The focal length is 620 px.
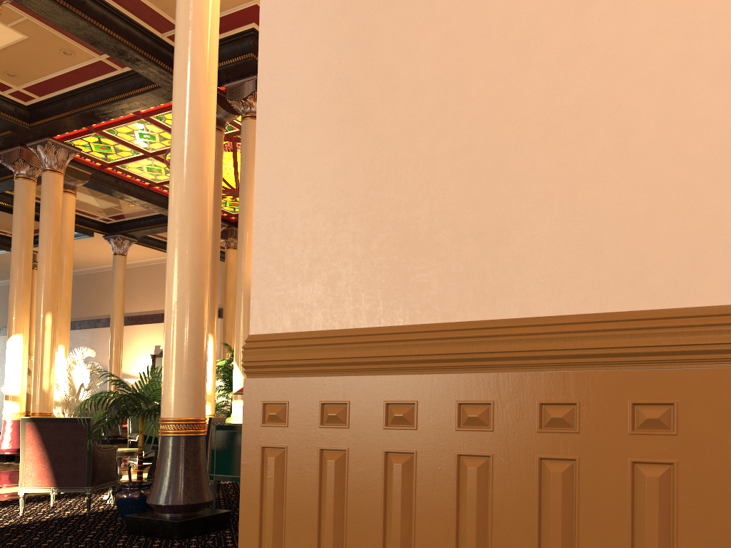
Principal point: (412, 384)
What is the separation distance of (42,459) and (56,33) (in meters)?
6.47

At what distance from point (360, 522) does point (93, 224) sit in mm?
17744

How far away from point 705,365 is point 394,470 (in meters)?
1.19

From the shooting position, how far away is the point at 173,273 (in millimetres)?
5000

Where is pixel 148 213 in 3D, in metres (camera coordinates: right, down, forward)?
(-7.15, -4.56, 16.56)

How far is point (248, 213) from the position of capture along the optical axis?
920 centimetres

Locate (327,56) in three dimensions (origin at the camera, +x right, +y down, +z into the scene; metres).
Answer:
(-0.41, -1.46, 2.76)

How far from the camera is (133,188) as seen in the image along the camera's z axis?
14.3 meters

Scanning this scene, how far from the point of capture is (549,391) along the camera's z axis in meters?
2.23

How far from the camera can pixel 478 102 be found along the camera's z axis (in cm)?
242

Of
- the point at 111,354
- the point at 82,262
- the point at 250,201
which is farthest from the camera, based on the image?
the point at 82,262

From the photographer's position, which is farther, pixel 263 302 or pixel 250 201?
pixel 250 201

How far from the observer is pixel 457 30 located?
2.48m

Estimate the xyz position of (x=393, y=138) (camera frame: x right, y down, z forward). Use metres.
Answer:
(-0.10, -1.03, 2.59)

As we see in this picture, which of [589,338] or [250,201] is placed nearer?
[589,338]

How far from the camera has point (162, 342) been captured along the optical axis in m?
21.6

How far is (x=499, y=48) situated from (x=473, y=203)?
0.60 metres

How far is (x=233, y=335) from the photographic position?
55.0 ft

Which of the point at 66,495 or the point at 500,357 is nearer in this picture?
the point at 500,357

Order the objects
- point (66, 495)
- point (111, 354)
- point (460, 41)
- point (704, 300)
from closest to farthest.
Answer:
point (704, 300)
point (460, 41)
point (66, 495)
point (111, 354)

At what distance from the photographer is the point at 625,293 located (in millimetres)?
2146

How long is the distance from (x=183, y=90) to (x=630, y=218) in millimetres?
4333

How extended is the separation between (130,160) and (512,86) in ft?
41.8
